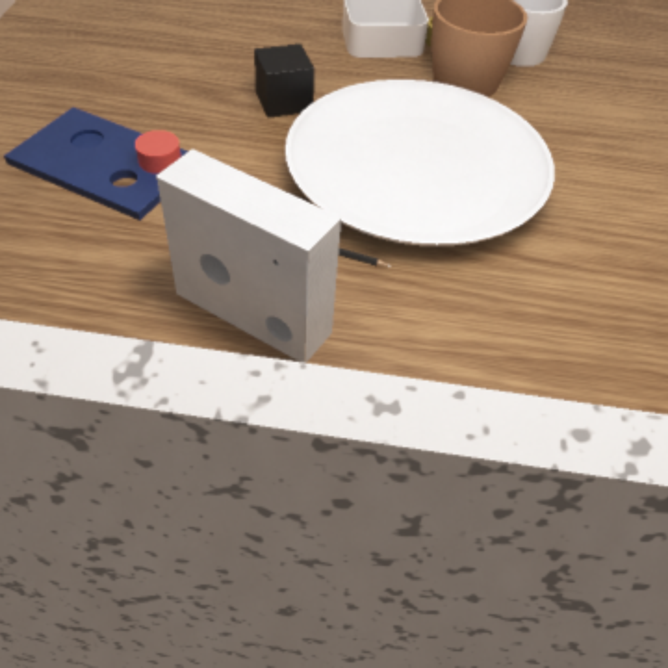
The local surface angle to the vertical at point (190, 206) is 0 deg.
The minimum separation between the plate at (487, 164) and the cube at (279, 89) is 1.6 centimetres.
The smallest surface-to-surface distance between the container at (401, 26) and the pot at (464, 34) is 2.9 centimetres.
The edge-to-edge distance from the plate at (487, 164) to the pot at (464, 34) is 1.8 centimetres.
